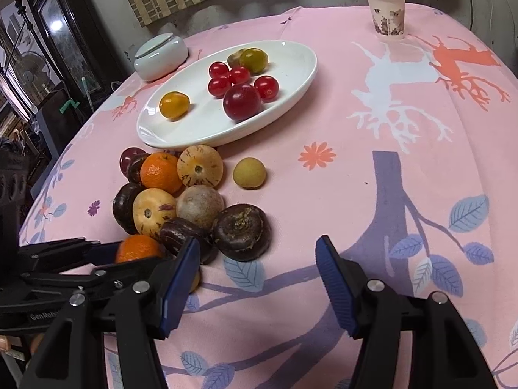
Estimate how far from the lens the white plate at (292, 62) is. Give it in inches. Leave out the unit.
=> 11.7
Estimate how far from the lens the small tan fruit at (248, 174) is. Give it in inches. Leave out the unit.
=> 7.5
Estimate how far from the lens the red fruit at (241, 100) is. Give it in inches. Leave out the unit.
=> 8.9
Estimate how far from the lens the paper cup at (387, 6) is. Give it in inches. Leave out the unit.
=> 9.7
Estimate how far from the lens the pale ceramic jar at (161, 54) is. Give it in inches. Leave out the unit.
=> 17.2
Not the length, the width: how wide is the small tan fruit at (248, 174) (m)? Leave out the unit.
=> 0.028
